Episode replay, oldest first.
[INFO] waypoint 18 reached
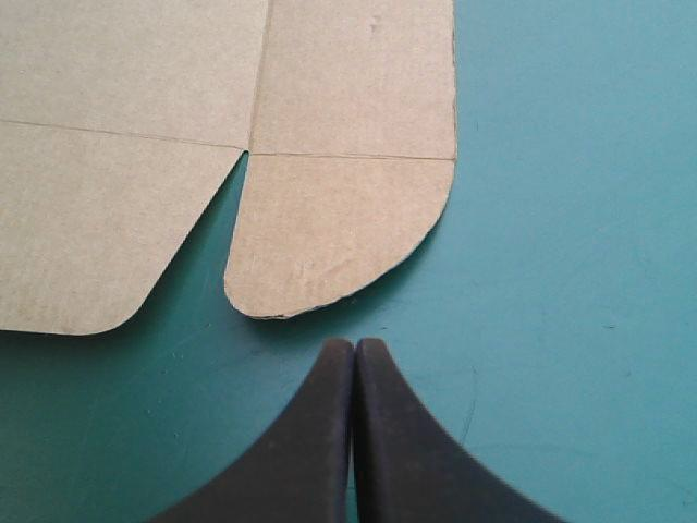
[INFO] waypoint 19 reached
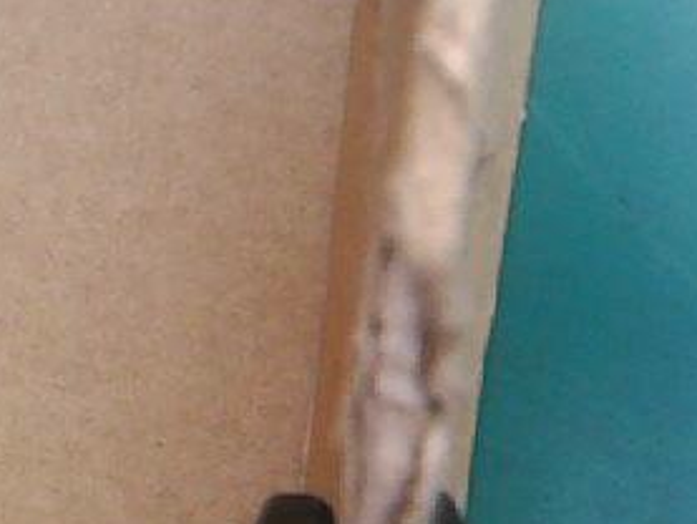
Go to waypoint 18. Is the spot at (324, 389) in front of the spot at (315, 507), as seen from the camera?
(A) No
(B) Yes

A

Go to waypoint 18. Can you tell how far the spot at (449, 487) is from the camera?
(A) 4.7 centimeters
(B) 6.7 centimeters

B

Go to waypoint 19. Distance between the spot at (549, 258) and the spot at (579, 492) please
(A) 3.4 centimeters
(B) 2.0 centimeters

A

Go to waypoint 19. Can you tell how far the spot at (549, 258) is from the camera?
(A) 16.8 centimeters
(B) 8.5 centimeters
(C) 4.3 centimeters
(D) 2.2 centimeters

A

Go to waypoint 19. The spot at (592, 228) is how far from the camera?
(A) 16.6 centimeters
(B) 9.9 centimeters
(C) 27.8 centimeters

A

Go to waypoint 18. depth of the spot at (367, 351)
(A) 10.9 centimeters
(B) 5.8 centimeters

A

